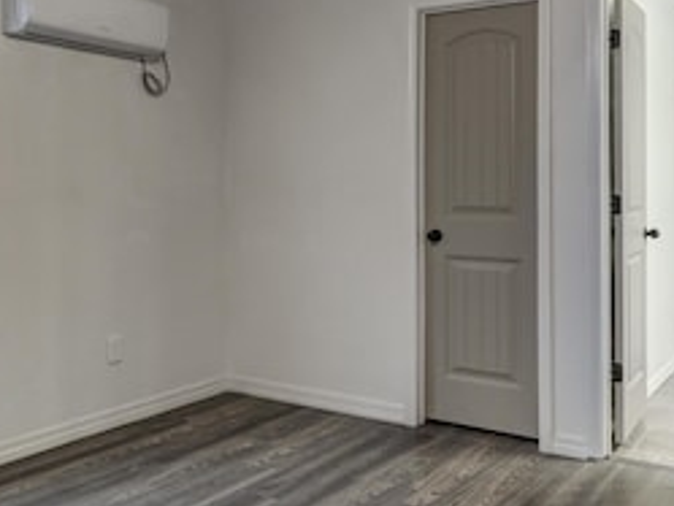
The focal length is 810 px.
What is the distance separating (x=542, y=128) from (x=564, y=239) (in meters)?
0.50

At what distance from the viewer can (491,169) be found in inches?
151

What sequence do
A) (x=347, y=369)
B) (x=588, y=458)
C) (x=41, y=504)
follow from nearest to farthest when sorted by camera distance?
(x=41, y=504) → (x=588, y=458) → (x=347, y=369)

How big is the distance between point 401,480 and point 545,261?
1.15 meters

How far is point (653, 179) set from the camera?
458 cm

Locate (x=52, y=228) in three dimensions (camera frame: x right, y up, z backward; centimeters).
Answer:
(-128, 12, -363)

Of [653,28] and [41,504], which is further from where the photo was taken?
[653,28]

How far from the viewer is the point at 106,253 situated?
391cm

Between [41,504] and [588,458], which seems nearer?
[41,504]

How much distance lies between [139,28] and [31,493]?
2.12 m

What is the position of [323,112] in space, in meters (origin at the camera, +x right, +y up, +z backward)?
(-0.07, 0.75, -4.26)

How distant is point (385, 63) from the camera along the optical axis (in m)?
4.03

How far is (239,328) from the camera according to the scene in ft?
15.2

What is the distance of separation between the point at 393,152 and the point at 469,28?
27.8 inches

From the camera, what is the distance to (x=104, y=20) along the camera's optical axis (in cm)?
362

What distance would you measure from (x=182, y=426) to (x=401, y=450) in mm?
1090

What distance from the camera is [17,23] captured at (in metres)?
3.32

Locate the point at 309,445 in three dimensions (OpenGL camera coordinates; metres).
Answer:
(-0.13, -0.86, -3.75)

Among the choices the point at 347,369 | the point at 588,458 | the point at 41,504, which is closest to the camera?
the point at 41,504

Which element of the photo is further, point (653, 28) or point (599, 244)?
point (653, 28)

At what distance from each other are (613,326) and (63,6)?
9.09 ft

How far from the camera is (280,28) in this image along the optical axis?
4.36 m

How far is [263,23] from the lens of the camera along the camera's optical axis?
174 inches
